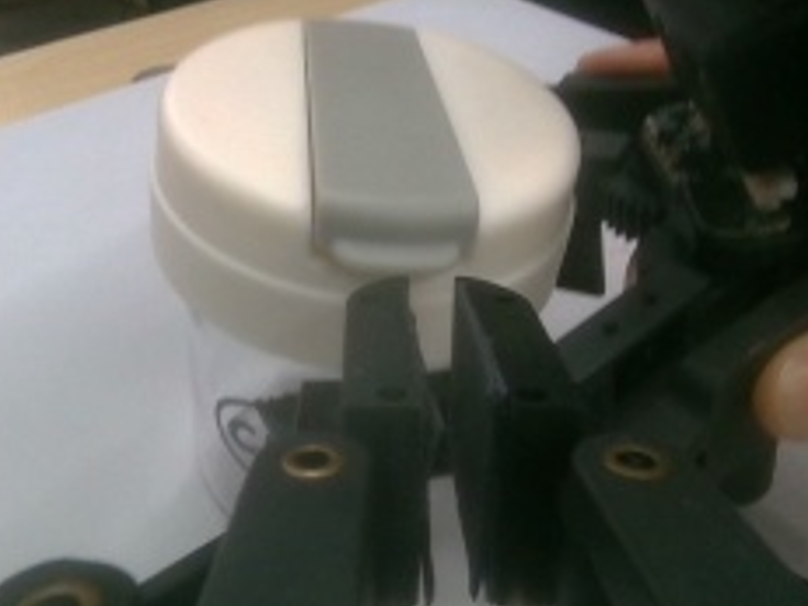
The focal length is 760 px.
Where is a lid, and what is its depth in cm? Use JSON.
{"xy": [369, 166], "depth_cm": 11.3}
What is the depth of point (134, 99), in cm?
36.8
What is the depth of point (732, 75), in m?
0.117
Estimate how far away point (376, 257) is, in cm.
10.0
